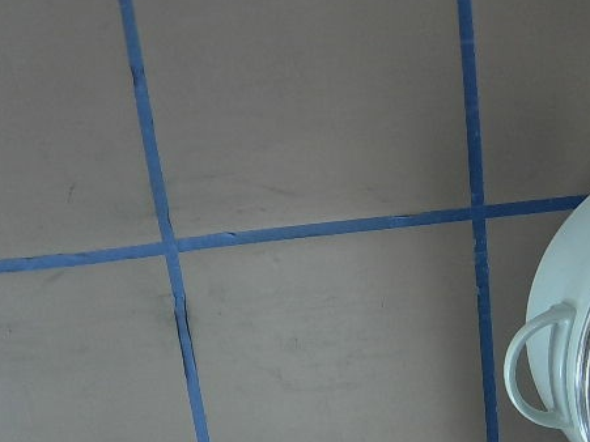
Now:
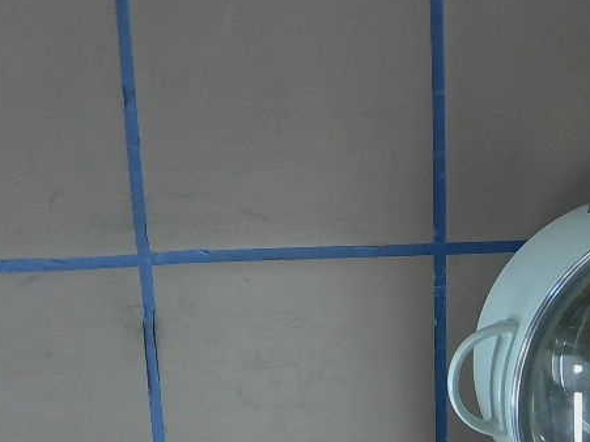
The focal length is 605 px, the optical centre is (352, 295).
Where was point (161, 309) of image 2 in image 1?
[192, 297]
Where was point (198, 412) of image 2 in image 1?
[238, 399]
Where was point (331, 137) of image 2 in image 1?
[355, 102]
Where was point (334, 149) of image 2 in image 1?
[358, 114]
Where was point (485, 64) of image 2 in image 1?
[519, 6]
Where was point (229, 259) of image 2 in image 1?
[257, 240]
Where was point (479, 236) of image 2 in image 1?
[521, 196]
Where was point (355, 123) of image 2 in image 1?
[379, 84]
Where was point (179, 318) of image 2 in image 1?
[211, 305]
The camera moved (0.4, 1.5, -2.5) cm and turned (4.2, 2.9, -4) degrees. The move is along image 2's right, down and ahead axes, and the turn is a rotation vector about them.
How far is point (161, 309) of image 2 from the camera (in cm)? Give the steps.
Same point in image 1: (192, 297)
Lens distortion: small
With the camera's turn undone = (192, 297) rotated by (-4.2, -2.9, 4) degrees = (157, 329)
Disparity in y = 329 - 309 = 20 px
Pixels from centre = 329 - 295 = 34 px
Depth = (focal length * move down - pixels from centre * move ahead) / disparity = (605 * 1.5 - 34 * (-2.5)) / 20 = (907.5 - (-85)) / 20 = 992.5 / 20 = 49.6 cm
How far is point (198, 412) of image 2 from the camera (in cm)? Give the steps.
Same point in image 1: (238, 399)
Lens distortion: small
With the camera's turn undone = (238, 399) rotated by (-4.2, -2.9, 4) degrees = (195, 437)
Disparity in y = 437 - 412 = 25 px
Pixels from centre = 437 - 295 = 142 px
Depth = (focal length * move down - pixels from centre * move ahead) / disparity = (605 * 1.5 - 142 * (-2.5)) / 25 = (907.5 - (-355)) / 25 = 1262.5 / 25 = 50.5 cm
